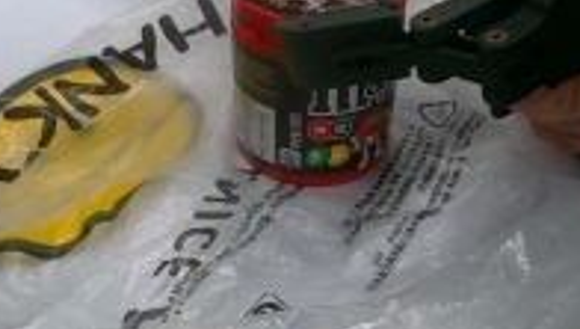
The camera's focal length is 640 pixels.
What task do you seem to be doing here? Gripping or placing a candy container
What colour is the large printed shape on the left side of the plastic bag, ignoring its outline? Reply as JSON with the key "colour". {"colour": "yellow"}
I'd like to know the distance between the candy can at (315, 131) and the surface at (507, 205). In inches, please. 3.0
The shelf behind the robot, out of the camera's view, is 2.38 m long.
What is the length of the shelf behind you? 2.38 m
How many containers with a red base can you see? One
